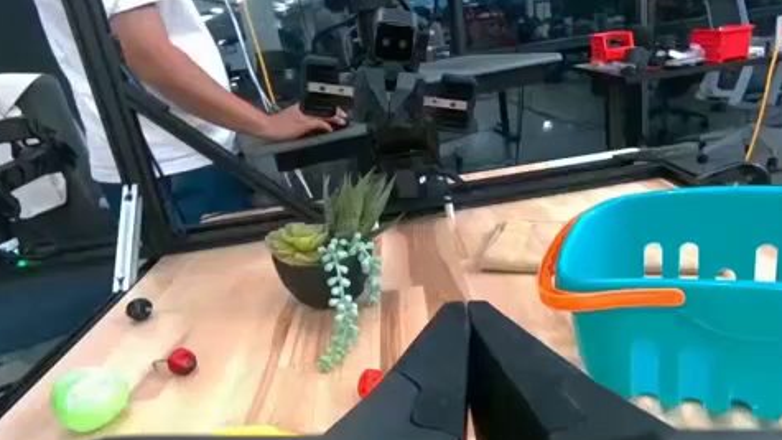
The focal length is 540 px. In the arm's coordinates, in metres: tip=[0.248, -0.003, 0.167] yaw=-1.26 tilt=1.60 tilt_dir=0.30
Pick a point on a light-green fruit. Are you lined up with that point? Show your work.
Light-green fruit: pixel (89, 389)
Where the gripper would land if lowered vertically: below the image
Gap right in the image ≈ -0.274 m
Gap up in the image ≈ 0.232 m
Image right, in the arm's axes = (cos(yaw), sin(yaw)) = (cos(-1.26), sin(-1.26)) = (0.306, -0.952)
Image up, in the arm's axes = (-sin(yaw), cos(yaw)) = (0.952, 0.306)
Move = gap right × image right + gap up × image up = -0.274 × (0.306, -0.952) + 0.232 × (0.952, 0.306) = (0.137, 0.332) m
Target = tip + move = (0.248, -0.003) + (0.137, 0.332) = (0.385, 0.329) m
Distance to move = √(0.137² + 0.332²) = 0.359 m
Lined up (within 0.02 m)? 0.359 ≥ 0.02, so no
